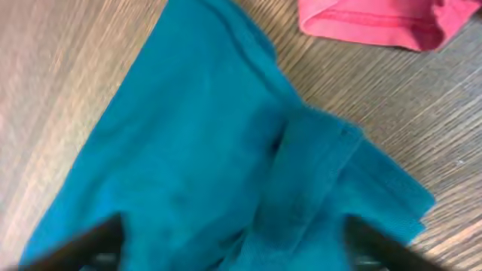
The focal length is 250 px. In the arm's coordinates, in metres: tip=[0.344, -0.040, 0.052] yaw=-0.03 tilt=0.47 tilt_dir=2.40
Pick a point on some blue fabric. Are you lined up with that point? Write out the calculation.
Blue fabric: pixel (233, 172)
Going straight down, the gripper lands at: (270, 184)
Gap right in the picture ≈ -0.025 m
Gap up in the picture ≈ 0.003 m
Picture right, in the arm's axes = (cos(yaw), sin(yaw)) = (cos(-0.03), sin(-0.03)) = (1.000, -0.030)
Picture up, in the arm's axes = (-sin(yaw), cos(yaw)) = (0.030, 1.000)
Move = gap right × picture right + gap up × picture up = -0.025 × (1.000, -0.030) + 0.003 × (0.030, 1.000) = (-0.025, 0.004) m
Goal = tip + move = (0.344, -0.040) + (-0.025, 0.004) = (0.319, -0.036) m
Length of the move = √((-0.025)² + 0.004²) = 0.025 m
Lined up (within 0.02 m)? 0.025 ≥ 0.02, so no
